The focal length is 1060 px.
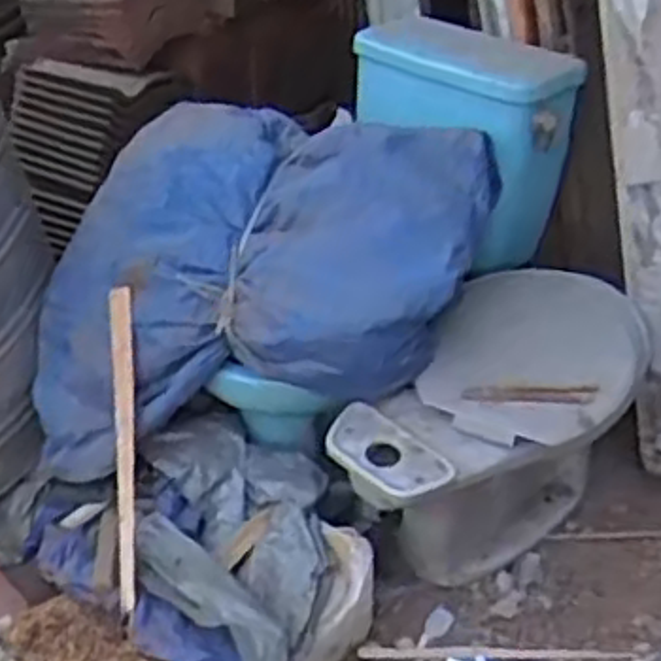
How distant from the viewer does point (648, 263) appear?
1.935 meters

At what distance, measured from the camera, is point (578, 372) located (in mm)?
1919

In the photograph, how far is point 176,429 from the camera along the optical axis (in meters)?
1.819

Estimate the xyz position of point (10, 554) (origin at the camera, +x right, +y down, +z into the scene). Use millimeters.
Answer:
(-596, 417, 1959)

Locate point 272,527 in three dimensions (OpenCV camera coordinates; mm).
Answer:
(-95, 320, 1747)

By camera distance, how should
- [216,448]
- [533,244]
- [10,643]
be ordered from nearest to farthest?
[10,643] < [216,448] < [533,244]

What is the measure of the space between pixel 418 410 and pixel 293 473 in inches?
11.05

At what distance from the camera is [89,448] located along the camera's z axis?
1828 mm

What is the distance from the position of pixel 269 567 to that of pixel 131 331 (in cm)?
44.8

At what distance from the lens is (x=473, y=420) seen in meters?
1.666

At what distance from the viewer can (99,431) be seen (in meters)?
1.813

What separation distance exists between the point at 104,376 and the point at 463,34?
0.950m

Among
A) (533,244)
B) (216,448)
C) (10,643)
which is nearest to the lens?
(10,643)

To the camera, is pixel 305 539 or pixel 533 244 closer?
pixel 305 539

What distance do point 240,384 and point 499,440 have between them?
1.419ft

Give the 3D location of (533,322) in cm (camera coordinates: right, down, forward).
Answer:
(35.3, -1.7, 189.7)

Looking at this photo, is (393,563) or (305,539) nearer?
(305,539)

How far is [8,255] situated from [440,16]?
38.06 inches

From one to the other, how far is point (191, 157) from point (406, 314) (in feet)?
1.563

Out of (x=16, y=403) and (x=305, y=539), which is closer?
(x=305, y=539)

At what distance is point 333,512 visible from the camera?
1.934 meters

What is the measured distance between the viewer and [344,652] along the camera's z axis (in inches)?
70.67

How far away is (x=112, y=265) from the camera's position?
172.6cm
